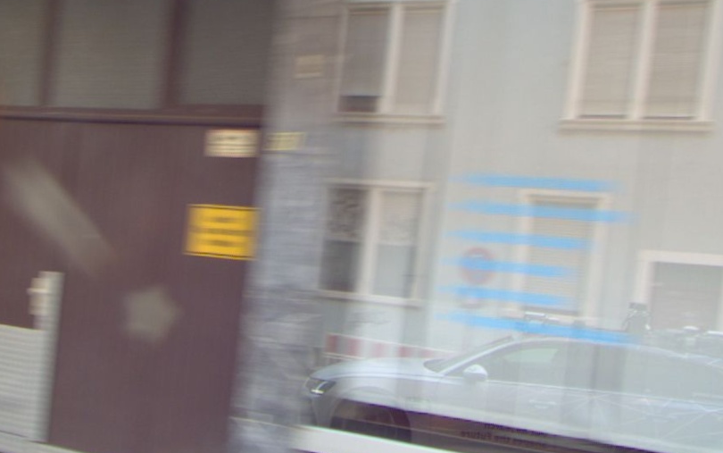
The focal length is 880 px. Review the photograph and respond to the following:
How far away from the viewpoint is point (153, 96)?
5.51 meters

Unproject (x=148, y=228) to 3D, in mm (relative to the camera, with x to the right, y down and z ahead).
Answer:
(-1349, 9, 5478)

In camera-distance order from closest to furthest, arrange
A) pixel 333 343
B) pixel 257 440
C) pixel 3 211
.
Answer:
pixel 257 440 → pixel 333 343 → pixel 3 211

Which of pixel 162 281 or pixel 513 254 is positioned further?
pixel 162 281

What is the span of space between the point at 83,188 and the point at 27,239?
0.56 m

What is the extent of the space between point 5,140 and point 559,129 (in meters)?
3.60

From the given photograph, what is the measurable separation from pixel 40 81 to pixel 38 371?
187cm

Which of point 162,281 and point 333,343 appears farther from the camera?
point 162,281

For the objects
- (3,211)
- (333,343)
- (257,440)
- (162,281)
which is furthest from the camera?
(3,211)

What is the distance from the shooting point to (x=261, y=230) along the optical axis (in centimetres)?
479

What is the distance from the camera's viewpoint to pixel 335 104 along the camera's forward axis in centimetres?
471

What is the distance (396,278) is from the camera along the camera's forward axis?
510 centimetres

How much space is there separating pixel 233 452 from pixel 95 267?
1496mm

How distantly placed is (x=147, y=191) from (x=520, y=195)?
2.28 metres

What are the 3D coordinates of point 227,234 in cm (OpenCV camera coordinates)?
(-82, 5, 528)

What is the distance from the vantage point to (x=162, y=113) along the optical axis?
5.53m

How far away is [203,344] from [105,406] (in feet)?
2.68

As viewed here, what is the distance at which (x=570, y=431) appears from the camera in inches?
184

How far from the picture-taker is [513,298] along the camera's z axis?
4325 millimetres

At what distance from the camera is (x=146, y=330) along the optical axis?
17.6 feet

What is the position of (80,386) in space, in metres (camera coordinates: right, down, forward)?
(-1.83, 0.99, 5.51)

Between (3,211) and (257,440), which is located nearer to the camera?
(257,440)

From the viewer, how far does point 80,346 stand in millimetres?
5557
